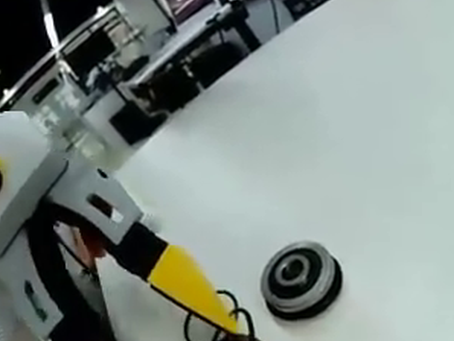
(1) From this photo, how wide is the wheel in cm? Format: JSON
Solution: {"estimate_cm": 4.3}
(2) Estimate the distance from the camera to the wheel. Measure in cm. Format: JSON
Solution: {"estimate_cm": 15.7}
